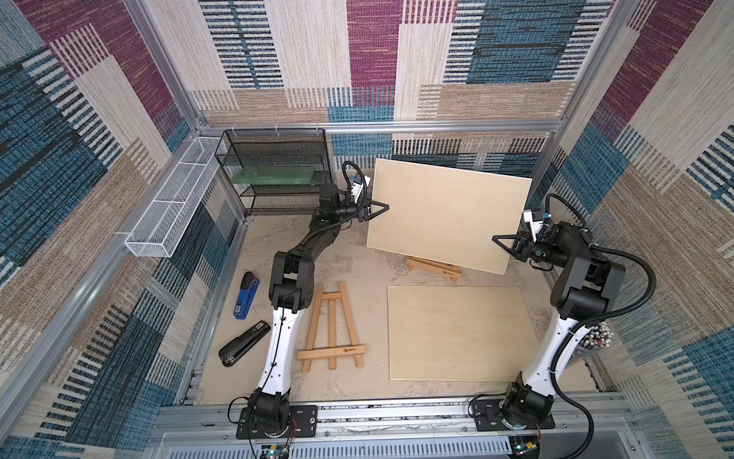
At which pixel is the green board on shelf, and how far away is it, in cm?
(249, 174), 100.7 cm
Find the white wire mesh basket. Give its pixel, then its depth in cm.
(161, 224), 73.2 cm
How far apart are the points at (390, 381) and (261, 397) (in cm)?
34.4
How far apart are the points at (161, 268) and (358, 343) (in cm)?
58.9
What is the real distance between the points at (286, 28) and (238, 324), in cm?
85.4
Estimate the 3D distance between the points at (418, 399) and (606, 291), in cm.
53.6
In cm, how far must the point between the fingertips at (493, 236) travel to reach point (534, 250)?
11.6
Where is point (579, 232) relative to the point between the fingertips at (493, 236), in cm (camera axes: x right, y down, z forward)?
14.7, -0.8, -16.0
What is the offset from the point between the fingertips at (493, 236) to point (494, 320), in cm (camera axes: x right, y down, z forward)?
2.2, 26.8, 4.4
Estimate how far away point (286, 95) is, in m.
0.883
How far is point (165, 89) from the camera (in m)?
0.822
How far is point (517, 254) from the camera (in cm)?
83.1
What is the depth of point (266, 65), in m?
0.816
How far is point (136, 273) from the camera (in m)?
0.709
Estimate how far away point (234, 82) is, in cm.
85.3
